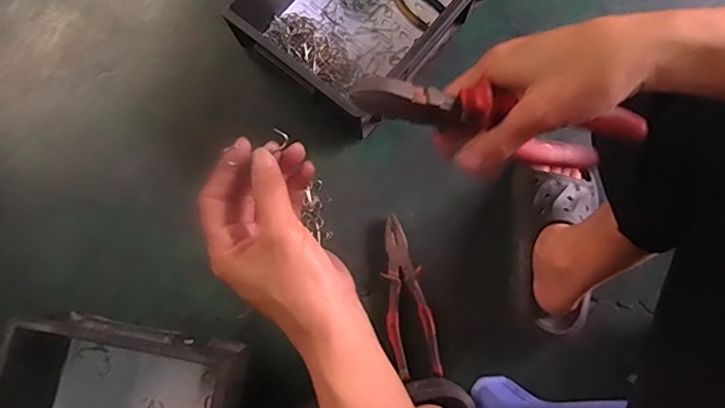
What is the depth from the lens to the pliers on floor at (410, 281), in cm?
64.6
